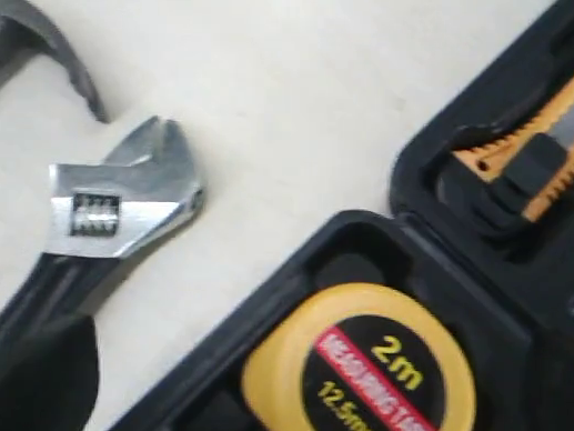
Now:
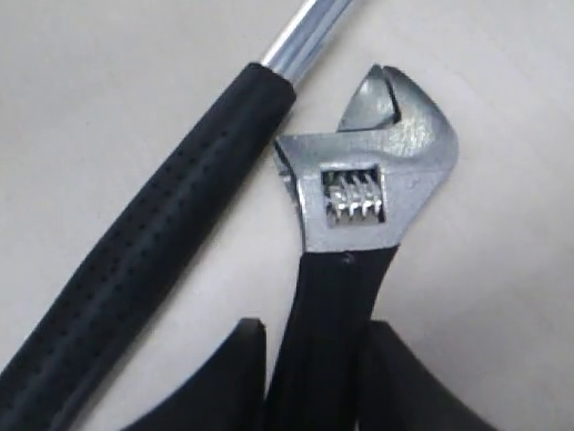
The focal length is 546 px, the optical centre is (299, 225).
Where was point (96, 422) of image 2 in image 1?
out of view
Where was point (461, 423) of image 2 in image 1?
on the gripper
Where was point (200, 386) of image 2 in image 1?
on the gripper
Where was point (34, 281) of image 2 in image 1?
out of view
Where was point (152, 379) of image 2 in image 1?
out of view
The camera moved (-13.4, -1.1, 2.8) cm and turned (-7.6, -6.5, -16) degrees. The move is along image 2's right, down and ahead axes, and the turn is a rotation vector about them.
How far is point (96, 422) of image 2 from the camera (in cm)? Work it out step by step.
Match in image 1: out of view, so can't triangulate
Depth by eye ≈ 14.9 cm
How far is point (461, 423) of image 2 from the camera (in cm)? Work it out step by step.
Match in image 1: it moves with the camera, so can't triangulate
Depth by eye ≈ 7.7 cm
